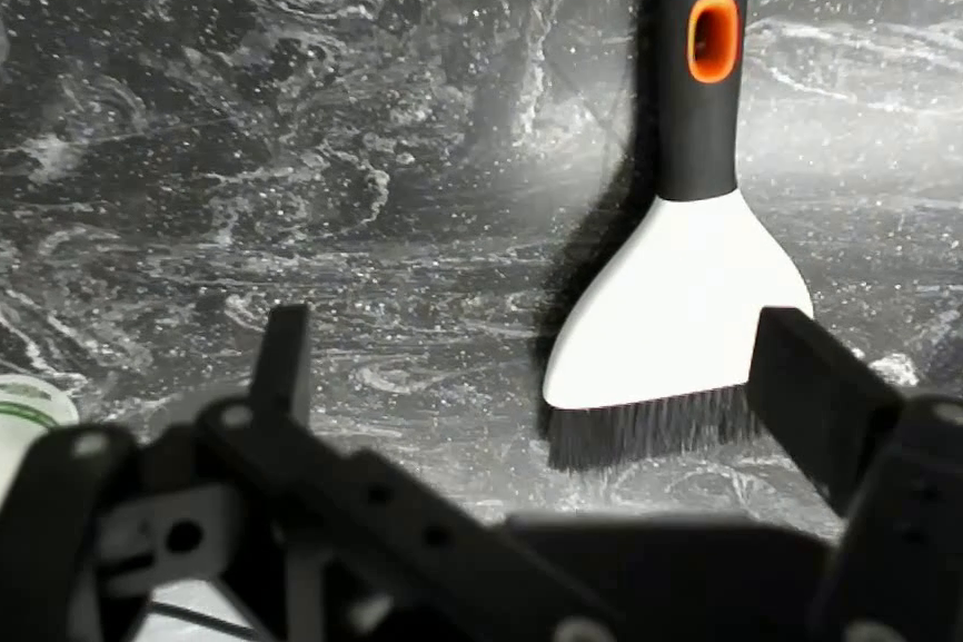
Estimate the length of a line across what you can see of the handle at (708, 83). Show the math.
True size ≈ 3.4 cm
Endpoints: (657, 81), (738, 85)
Size in pixels = √((738 - 657)² + (85 - 81)²) = 81 px
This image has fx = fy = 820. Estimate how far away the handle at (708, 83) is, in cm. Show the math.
Distance from the camera = focal length × true size / size in pixels = 820 × 3.4 / 81 = 34.4 cm
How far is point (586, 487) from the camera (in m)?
0.531
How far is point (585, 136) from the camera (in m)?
0.391
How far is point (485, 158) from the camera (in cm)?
39.2
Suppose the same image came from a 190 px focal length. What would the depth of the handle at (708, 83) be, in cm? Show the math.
Distance from the camera = focal length × true size / size in pixels = 190 × 3.4 / 81 = 8.0 cm
